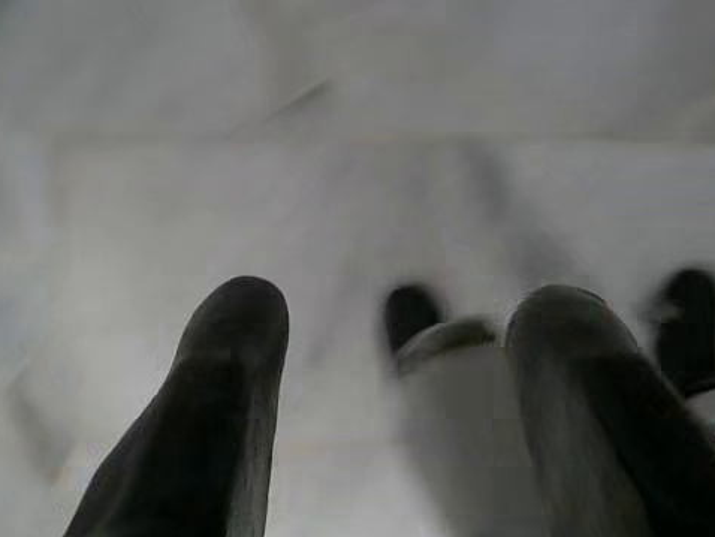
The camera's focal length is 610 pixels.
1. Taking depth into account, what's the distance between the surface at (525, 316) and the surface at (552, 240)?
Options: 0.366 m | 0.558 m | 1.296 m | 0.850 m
0.558 m
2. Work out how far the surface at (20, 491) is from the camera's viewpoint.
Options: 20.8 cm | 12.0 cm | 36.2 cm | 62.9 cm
62.9 cm
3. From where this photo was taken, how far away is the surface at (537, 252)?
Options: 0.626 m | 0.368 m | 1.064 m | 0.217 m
0.626 m
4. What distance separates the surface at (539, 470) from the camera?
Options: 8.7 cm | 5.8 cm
8.7 cm
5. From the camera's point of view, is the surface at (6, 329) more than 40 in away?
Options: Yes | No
No
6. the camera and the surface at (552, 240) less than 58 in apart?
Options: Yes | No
Yes
